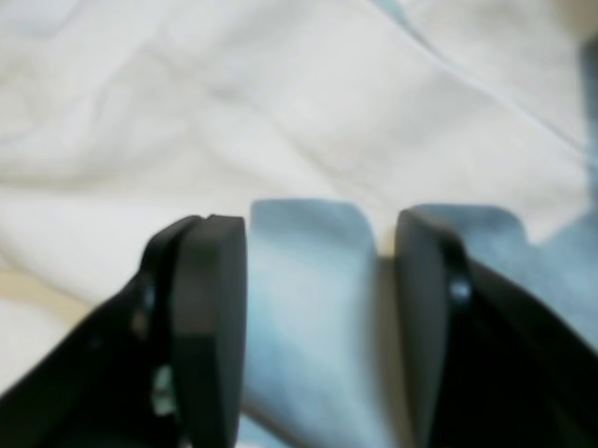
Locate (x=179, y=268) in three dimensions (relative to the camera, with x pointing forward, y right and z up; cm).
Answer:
(8.6, -1.8, -0.7)

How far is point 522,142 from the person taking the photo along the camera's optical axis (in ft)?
0.390

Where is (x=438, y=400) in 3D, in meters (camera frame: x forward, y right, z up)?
(0.085, 0.022, -0.027)

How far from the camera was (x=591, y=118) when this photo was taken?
11.8cm

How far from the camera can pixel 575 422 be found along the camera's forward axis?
0.060 meters

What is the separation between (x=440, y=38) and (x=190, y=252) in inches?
3.25

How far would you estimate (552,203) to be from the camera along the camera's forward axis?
0.383 ft

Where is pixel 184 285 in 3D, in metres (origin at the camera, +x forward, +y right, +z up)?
(0.084, -0.017, -0.009)

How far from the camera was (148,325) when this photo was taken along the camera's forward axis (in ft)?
0.266

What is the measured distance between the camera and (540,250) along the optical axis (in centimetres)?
11.7

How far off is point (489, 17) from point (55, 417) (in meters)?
0.119

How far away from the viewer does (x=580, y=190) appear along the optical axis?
0.115 metres

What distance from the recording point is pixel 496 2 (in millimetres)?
129

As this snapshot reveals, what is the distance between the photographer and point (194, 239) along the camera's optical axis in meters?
0.091
